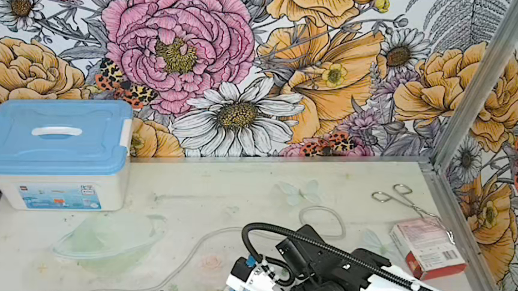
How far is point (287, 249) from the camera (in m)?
0.692
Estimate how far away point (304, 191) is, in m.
1.175
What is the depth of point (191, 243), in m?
1.074
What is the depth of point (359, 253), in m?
0.628
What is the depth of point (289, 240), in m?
0.689
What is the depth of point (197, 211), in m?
1.134
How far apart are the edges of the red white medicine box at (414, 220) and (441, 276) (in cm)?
13.9
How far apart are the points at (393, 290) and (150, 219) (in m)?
0.674
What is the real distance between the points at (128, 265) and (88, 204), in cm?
18.6
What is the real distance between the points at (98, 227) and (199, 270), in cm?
27.5
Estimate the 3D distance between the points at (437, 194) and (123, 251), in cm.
82.2
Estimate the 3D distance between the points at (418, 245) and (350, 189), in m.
0.239
